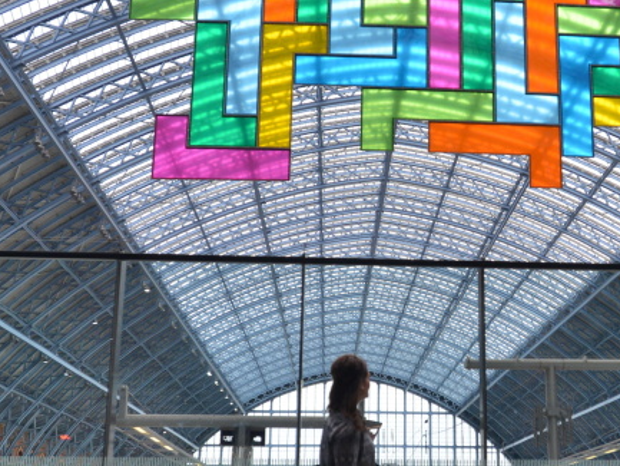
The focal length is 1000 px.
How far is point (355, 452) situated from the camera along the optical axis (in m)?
5.28

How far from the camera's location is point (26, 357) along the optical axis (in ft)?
28.3

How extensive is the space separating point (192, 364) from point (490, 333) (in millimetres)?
2398

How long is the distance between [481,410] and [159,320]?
9.88ft

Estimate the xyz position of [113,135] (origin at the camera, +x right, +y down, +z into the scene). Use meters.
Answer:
(-6.26, -3.15, 34.08)

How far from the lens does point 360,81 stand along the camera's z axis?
10.4 m

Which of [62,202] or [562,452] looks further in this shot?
[62,202]

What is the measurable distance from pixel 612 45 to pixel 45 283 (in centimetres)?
607

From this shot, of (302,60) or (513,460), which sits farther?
(302,60)

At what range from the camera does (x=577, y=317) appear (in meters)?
7.64

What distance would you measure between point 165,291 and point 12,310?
1.68 meters

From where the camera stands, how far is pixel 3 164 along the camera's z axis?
30.3 metres

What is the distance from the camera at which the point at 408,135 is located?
3616 centimetres

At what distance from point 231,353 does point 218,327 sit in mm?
920

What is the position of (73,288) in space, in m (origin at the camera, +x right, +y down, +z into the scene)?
(-1.85, 0.45, 8.38)

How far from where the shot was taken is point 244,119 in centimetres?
1043

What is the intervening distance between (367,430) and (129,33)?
25.2 m

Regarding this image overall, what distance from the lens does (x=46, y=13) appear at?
2688cm

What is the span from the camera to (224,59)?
10553 millimetres

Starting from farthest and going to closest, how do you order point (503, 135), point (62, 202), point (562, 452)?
1. point (62, 202)
2. point (503, 135)
3. point (562, 452)

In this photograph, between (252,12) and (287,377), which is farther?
(252,12)

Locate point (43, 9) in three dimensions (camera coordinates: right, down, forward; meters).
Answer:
(-6.62, -5.64, 26.88)

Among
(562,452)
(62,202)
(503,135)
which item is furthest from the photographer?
(62,202)
